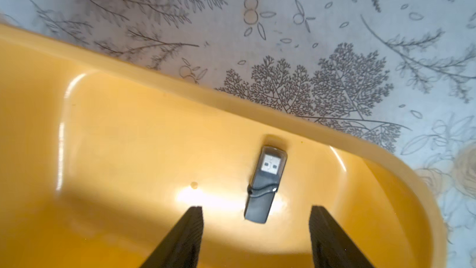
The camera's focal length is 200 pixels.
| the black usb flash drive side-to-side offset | right 3 mm |
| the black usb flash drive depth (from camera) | 138 mm |
